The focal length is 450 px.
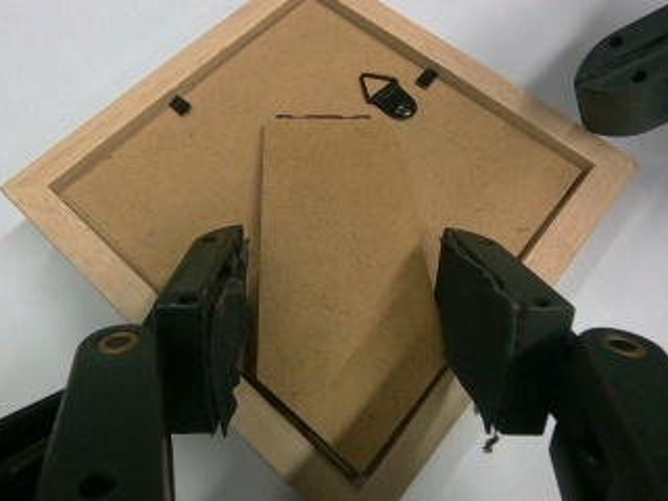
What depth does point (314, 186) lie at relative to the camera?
116 millimetres

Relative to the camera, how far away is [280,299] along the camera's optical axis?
9.3 centimetres

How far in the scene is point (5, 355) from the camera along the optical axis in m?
0.124

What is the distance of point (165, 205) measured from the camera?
0.117m

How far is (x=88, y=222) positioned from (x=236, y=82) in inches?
2.30

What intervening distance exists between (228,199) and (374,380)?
59mm

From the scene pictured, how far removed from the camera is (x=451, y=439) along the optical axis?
4.88 inches

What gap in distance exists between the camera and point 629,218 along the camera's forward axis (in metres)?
0.155

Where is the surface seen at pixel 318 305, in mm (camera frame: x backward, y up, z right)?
(-102, -12, -4)

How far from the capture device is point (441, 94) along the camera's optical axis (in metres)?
0.135

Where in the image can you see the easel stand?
[332, 282]

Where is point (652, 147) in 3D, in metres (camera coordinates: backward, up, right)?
(-0.167, 0.036, 0.111)

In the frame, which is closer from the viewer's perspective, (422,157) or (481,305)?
(481,305)

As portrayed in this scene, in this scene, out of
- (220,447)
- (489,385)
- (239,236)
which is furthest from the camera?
(220,447)

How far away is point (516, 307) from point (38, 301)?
0.132m

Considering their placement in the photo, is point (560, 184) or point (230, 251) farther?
point (560, 184)

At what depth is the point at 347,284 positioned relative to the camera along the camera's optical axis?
0.342ft

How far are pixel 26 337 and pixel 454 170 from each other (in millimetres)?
132
